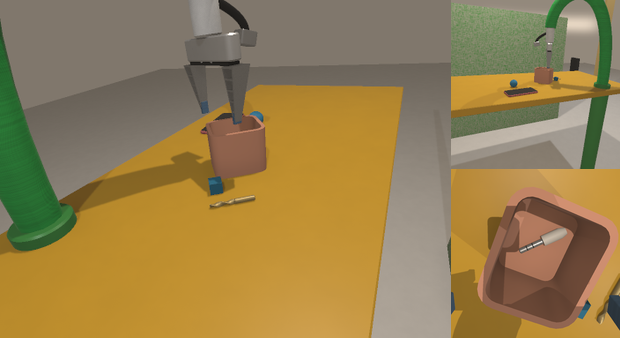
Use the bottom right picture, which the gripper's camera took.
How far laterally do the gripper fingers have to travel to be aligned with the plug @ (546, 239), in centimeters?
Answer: 1.7 cm to the right
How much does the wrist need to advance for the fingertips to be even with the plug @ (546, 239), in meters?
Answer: around 0.085 m
